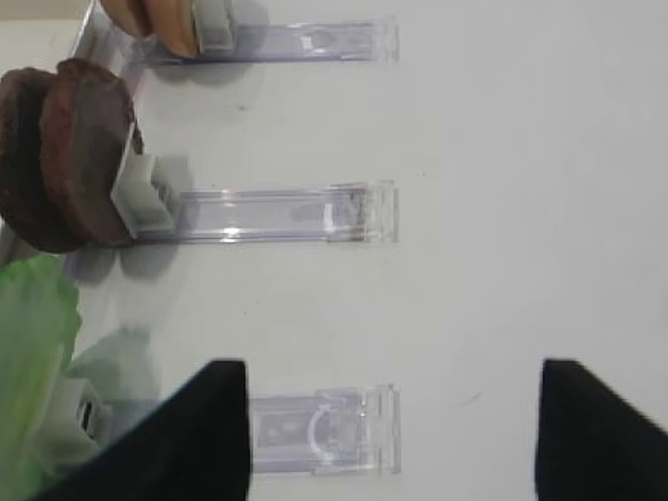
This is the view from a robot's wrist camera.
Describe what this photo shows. Three clear plastic tracks lie across a white surface, with white blocks near their left ends. Items that look like burger ingredients, including brown patties and a green leaf, stand against the blocks. Two dark, blurry gripper fingers show at the bottom of the view.
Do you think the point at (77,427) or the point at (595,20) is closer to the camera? the point at (77,427)
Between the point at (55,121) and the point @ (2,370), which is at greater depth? the point at (55,121)
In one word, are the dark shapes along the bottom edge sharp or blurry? Blurry
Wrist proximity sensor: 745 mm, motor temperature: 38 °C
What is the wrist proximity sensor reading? The wrist proximity sensor reads 745 mm.
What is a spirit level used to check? Whether a surface is level or plumb
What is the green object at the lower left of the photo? A lettuce leaf, possibly a toy
